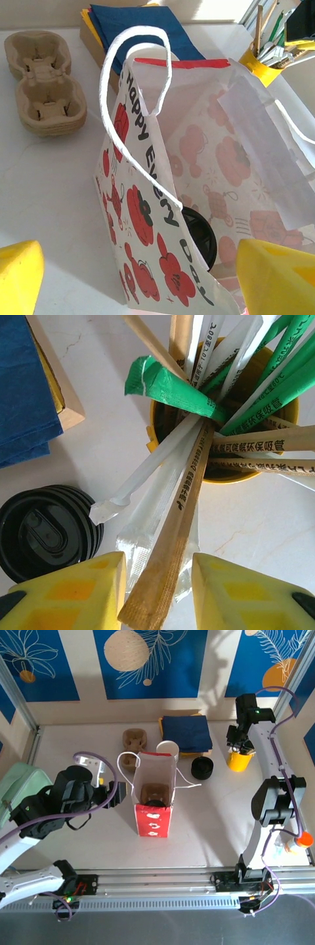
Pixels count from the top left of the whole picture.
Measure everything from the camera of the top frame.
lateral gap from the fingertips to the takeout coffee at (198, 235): right by 0.072 meters
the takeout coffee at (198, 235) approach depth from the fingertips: 0.162 meters
